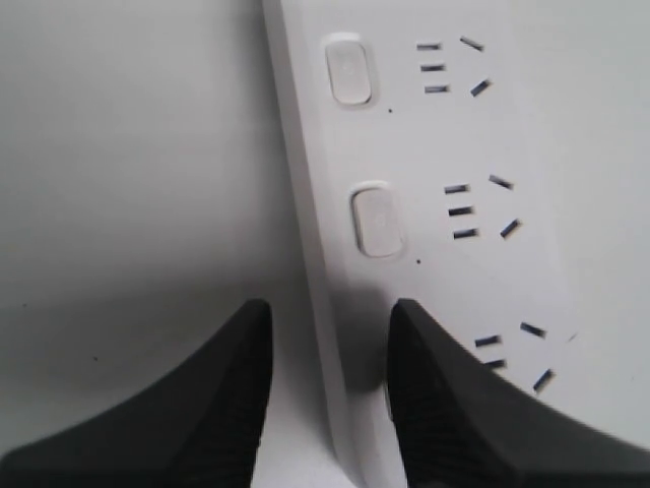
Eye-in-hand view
> What is the depth value of the spot at pixel (116,392)? [centimeters]
13.4 centimetres
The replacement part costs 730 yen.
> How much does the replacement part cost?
730 yen
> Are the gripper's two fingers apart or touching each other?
Apart
> Estimate the distance from the camera to the spot at pixel (479,388). [centimeters]
7.8 centimetres
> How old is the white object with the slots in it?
Can't tell from the photo
> whats closer to the camera the spot at pixel (218,155) or the spot at pixel (314,97)
The spot at pixel (314,97)
> How far apart, point to point, are the spot at pixel (94,229) and the power strip @ (447,133)? [centimeters]
10.0 centimetres
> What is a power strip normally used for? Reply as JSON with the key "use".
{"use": "supplying electricity to several plugged-in devices"}
